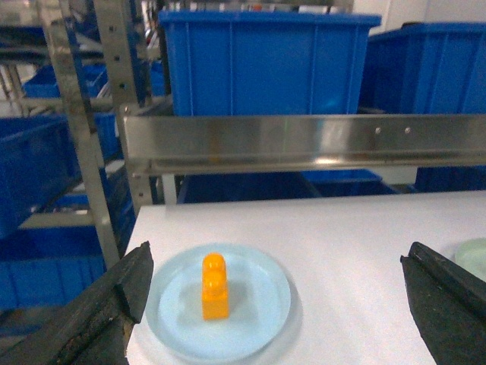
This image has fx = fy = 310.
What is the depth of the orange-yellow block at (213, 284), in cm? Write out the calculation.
True size ≈ 7.8 cm
Edges: (212, 253), (216, 318)
Size in pixels = √((216 - 212)² + (318 - 253)²) = 65 px
Distance = focal length · true size / size in pixels = 310 · 7.8 / 65 = 37.2 cm
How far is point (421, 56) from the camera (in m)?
0.526
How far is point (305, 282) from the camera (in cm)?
42.5
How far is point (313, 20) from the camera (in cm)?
46.7
